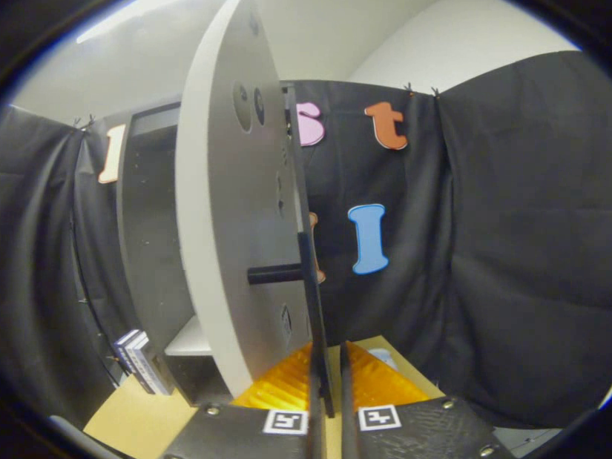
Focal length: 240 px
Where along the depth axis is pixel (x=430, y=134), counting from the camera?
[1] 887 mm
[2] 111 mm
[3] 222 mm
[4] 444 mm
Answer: 1
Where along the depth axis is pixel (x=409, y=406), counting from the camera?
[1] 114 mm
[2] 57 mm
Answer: 2
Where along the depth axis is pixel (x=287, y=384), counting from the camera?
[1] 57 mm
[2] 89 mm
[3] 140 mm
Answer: 2
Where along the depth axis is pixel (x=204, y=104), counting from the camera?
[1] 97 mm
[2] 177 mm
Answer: 1
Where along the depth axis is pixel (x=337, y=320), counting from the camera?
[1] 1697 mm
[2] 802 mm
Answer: 2
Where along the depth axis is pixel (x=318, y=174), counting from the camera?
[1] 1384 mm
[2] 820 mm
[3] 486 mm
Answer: 2
